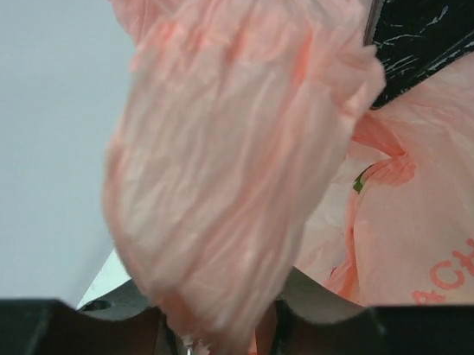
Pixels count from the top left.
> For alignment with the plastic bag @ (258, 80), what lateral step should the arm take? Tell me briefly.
Looks like 9 mm right.
